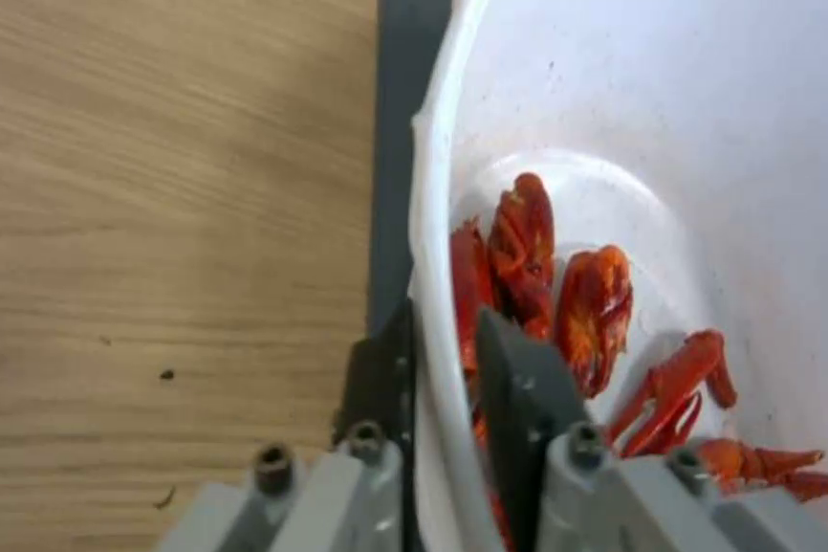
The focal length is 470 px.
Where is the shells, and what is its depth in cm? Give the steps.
Location: (596, 315)
Opposite edges: (555, 311), (629, 327)
Size in the image = sqrt((629 - 555)^2 + (327 - 311)^2) = 76 px
Physical size ≈ 2.8 cm
Depth = focal length * physical size / size in the image = 470 * 2.8 / 76 = 17.3 cm
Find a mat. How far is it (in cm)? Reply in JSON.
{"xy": [396, 139], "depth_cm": 20.1}
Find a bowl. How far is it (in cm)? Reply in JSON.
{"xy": [676, 139], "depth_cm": 18.9}
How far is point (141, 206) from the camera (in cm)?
16.1
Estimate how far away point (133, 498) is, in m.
0.140
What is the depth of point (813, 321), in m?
0.182
